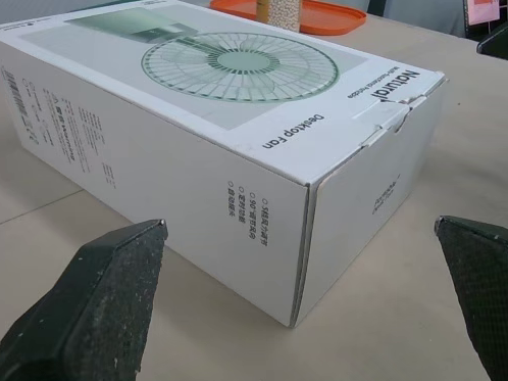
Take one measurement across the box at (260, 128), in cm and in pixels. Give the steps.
Actual span ≈ 24.9 cm
Endpoints: (84, 10), (389, 216)
Apparent span = √((389 - 84)² + (216 - 10)²) = 368 px
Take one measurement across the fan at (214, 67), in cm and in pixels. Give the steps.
Actual span ≈ 10.6 cm
Endpoints: (143, 67), (337, 67)
Apparent span = 337 - 143 = 194 px
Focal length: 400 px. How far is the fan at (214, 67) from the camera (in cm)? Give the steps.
Distance from the camera = focal length × actual span / apparent span = 400 × 10.6 / 194 = 21.9 cm
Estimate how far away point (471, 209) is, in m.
0.273
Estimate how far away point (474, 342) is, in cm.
8.6
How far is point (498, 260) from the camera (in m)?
0.076
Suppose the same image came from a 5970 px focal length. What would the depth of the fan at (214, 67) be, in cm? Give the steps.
Distance from the camera = focal length × actual span / apparent span = 5970 × 10.6 / 194 = 326.2 cm
